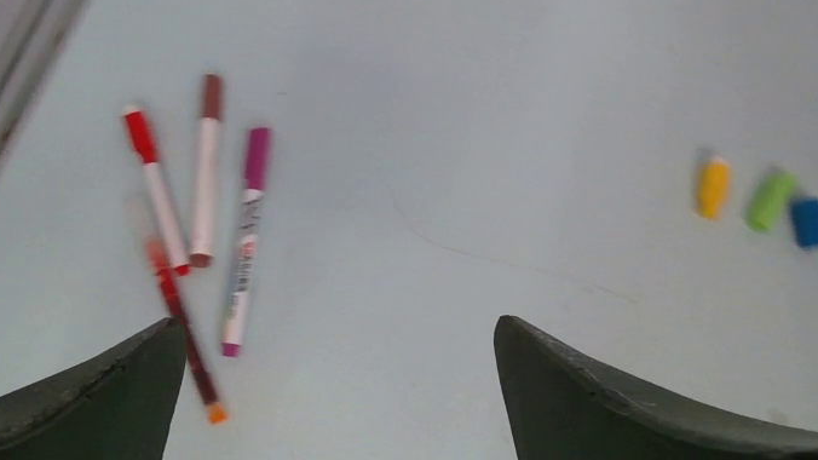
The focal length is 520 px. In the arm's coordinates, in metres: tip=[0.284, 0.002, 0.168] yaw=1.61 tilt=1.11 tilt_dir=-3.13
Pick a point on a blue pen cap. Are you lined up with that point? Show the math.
Blue pen cap: at (806, 206)
Spot straight below the gripper: (331, 358)
Error right in the image ≈ 0.305 m
Error up in the image ≈ 0.094 m
Image right, in the arm's axes = (cos(yaw), sin(yaw)) = (cos(1.61), sin(1.61)) = (-0.039, 0.999)
Image up, in the arm's axes = (-sin(yaw), cos(yaw)) = (-0.999, -0.039)
Move = error right · image right + error up · image up = 0.305 · (-0.039, 0.999) + 0.094 · (-0.999, -0.039) = (-0.106, 0.301) m
Goal = tip + move = (0.284, 0.002) + (-0.106, 0.301) = (0.178, 0.303) m
Distance to move = √((-0.106)² + 0.301²) = 0.319 m
Lined up (within 0.02 m)? 0.319 ≥ 0.02, so no
